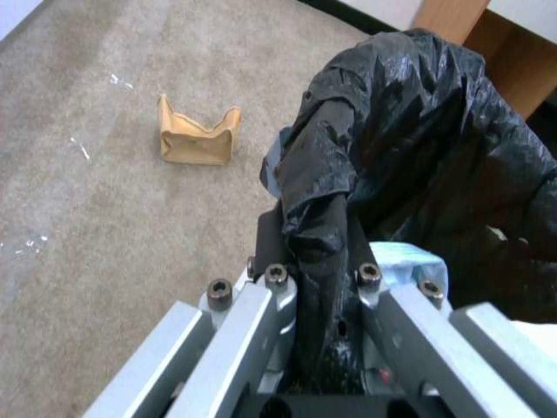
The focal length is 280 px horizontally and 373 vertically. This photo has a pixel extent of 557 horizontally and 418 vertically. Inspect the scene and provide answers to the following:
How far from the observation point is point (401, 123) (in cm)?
16.1

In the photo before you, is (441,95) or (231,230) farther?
(231,230)

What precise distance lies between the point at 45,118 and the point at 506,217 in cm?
67.9

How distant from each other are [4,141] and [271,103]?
53.7 centimetres

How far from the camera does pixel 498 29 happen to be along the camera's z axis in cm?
112.5

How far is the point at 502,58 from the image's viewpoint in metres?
1.146

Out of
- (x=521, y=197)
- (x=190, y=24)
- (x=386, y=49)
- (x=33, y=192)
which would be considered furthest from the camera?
(x=190, y=24)

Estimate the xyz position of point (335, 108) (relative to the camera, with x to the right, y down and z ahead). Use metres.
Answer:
(0.026, -0.034, 0.131)

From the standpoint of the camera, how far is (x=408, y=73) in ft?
0.495

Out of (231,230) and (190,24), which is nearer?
(231,230)

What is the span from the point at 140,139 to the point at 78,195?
0.458ft

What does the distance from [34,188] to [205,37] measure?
1.700 feet

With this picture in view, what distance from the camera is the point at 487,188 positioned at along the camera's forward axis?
184 mm

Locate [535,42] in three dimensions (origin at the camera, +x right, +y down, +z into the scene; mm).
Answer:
(931, -447, 1023)

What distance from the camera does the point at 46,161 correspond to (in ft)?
1.564

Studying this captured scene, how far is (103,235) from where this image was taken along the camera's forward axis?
447 mm

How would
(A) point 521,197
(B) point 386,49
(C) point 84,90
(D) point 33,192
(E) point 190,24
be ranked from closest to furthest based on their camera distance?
(B) point 386,49, (A) point 521,197, (D) point 33,192, (C) point 84,90, (E) point 190,24

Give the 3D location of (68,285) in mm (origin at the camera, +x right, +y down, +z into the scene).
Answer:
(-300, 83, 398)

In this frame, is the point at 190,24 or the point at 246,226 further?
the point at 190,24

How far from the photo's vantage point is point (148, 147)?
21.85 inches

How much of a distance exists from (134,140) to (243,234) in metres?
0.260

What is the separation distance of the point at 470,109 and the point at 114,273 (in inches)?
18.15

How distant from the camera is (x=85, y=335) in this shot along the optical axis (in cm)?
37.6
